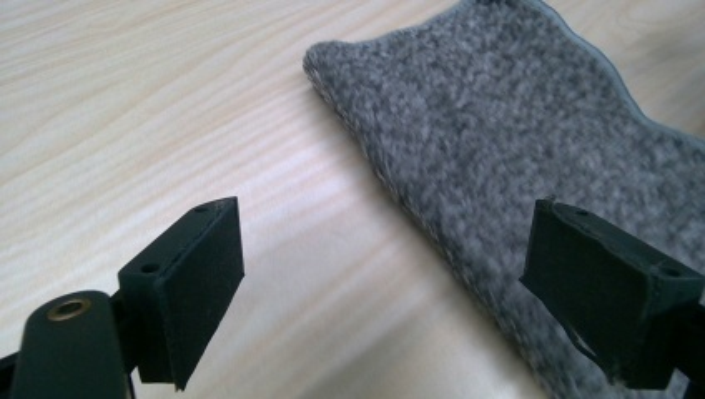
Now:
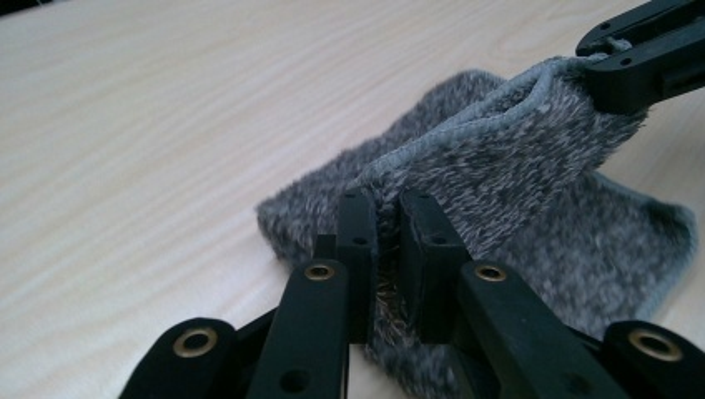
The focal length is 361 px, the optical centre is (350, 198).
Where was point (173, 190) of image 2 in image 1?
[277, 132]
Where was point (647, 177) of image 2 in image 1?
out of view
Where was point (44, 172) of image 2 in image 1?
[131, 90]
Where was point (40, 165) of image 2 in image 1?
[126, 82]
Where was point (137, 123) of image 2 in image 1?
[227, 47]
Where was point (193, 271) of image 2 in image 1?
[308, 228]
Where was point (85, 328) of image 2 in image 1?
hidden
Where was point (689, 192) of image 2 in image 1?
out of view
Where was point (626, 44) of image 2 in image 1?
out of view
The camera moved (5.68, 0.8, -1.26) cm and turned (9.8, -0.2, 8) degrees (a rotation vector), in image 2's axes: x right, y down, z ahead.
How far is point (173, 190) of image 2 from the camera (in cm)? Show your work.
Same point in image 1: (277, 132)
Lens distortion: small
Without the rotation = (277, 132) rotated by (-9.8, 0.2, -8) degrees = (275, 205)
Disparity in x = 275 − 173 = 102 px
Pixels from centre = 275 − 350 = -75 px
Depth = (focal length × move right − pixels from centre × move ahead) / disparity = (361 × 5.68 − (-75) × (-1.26)) / 102 = (2050.48 − 94.5) / 102 = 1955.98 / 102 = 19.2 cm
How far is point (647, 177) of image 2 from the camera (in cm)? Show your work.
Same point in image 1: out of view, so can't triangulate
Estimated depth ≈ 18.8 cm
